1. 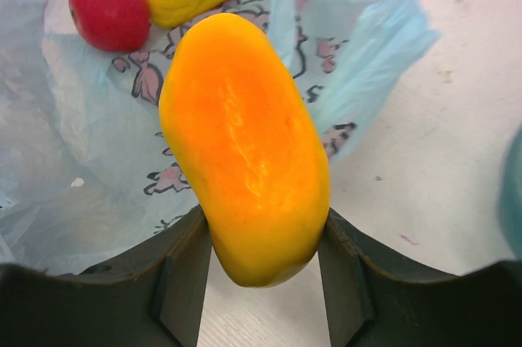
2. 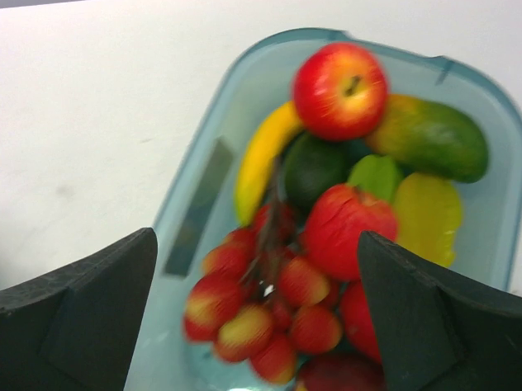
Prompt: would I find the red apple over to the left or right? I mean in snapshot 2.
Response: right

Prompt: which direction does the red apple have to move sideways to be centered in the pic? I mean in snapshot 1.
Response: right

